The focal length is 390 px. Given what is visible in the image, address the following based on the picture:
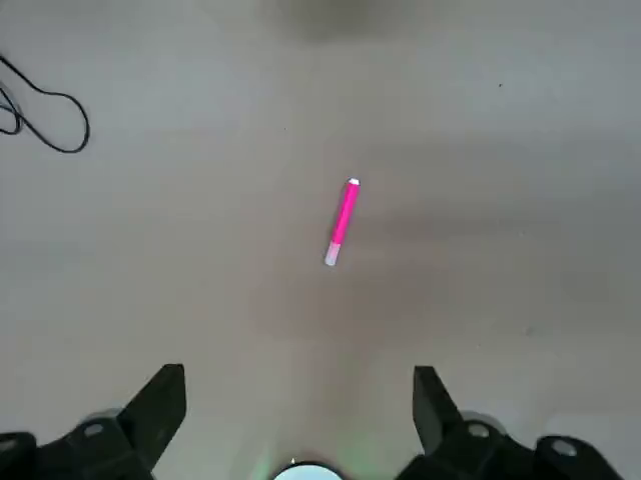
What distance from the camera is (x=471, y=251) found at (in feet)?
1.958

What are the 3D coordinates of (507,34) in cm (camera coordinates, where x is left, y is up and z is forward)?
(-24.4, 27.9, 50.7)

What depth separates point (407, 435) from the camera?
69.8 cm

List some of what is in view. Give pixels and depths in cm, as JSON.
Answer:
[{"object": "pink pen", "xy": [342, 222], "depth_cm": 56.3}]

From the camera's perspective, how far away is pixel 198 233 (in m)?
0.569

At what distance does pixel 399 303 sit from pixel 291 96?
13.71 inches

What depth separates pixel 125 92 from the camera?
507 mm

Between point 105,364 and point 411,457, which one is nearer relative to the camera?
point 105,364

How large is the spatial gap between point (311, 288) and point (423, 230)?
19.0cm

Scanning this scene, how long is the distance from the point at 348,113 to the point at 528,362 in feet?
1.691

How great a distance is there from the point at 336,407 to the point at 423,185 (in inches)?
15.89

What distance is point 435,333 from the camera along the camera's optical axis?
0.637m

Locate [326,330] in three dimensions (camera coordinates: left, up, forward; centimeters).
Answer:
(-0.6, -13.7, 62.6)

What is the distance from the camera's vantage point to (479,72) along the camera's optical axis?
0.520m

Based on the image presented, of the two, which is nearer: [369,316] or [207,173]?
[207,173]

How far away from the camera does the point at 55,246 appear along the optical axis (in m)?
0.564

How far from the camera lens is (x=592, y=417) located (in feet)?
2.316

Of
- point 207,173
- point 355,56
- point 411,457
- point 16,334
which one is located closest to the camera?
point 355,56
